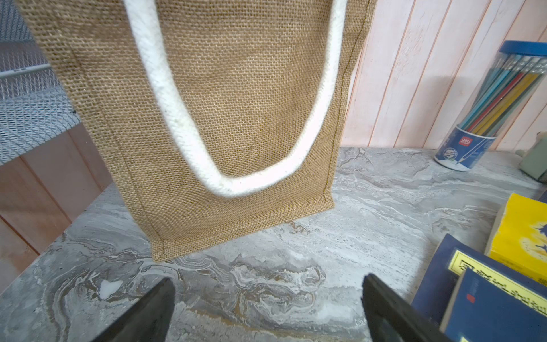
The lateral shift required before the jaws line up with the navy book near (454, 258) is 21.1 centimetres to the right.
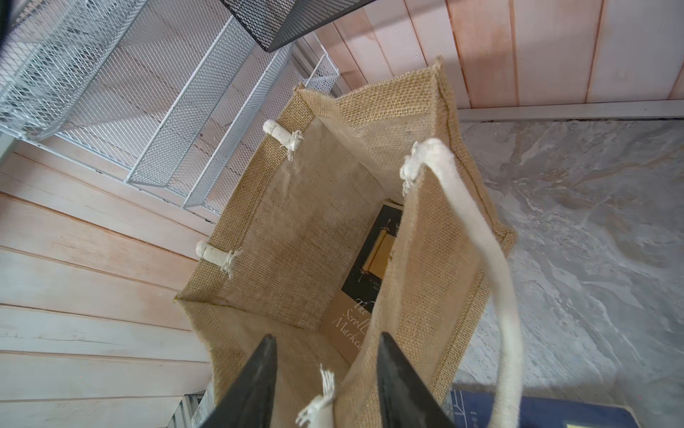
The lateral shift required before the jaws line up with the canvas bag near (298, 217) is 3.8 centimetres to the left.
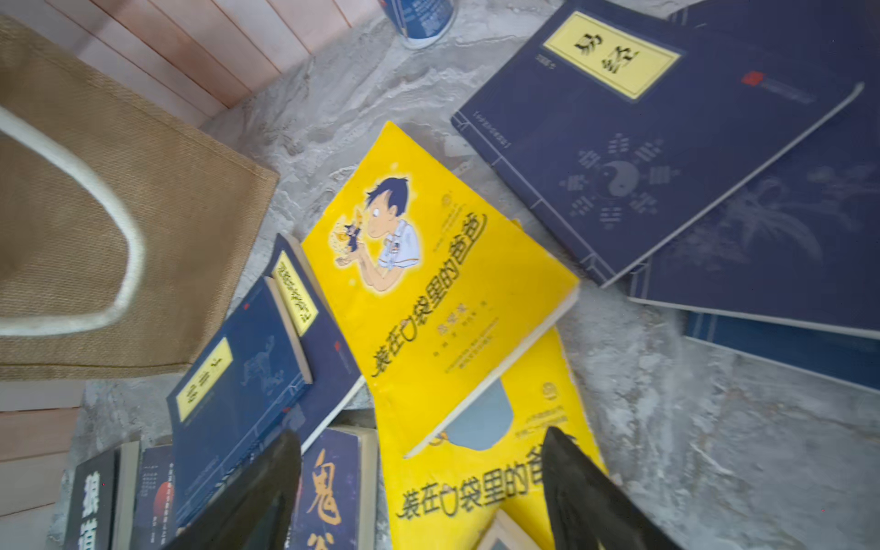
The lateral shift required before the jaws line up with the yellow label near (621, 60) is 13.3 centimetres to the right.
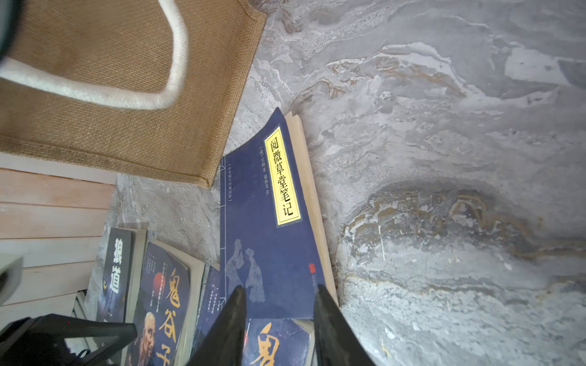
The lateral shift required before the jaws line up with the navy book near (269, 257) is 1.4 centimetres to the left.
